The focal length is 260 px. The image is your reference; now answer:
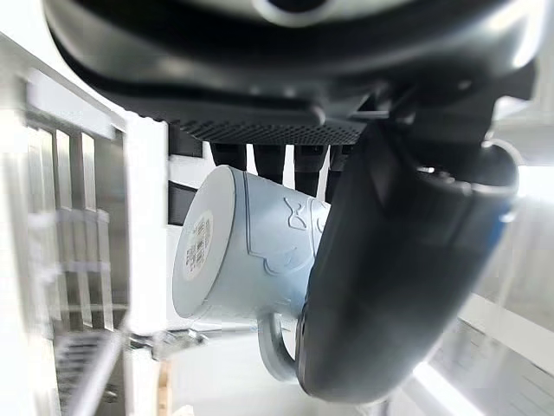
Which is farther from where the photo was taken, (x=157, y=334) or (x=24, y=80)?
(x=157, y=334)

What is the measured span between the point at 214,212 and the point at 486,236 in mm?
89

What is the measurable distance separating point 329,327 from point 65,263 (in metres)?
0.509

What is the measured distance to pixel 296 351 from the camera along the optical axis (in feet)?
0.278

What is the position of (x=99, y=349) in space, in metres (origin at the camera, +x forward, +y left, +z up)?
(0.421, 0.311, -0.213)

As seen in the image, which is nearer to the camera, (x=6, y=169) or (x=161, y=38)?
(x=161, y=38)

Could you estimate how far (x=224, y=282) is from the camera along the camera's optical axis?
3.60 inches

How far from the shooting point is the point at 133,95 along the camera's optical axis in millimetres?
51

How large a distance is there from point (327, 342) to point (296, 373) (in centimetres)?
2.7

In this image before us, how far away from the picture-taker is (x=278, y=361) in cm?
9.5

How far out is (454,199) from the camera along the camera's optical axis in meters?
0.045

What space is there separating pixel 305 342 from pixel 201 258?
5.4cm

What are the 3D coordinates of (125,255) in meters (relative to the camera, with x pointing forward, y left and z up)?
(0.556, 0.352, -0.077)

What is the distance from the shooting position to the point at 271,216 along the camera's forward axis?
10.1cm

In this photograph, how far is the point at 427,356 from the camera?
0.066 meters

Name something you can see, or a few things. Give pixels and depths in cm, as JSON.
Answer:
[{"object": "cup", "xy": [235, 251], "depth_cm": 9.1}]

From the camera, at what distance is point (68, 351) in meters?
0.405

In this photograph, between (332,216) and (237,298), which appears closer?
(332,216)
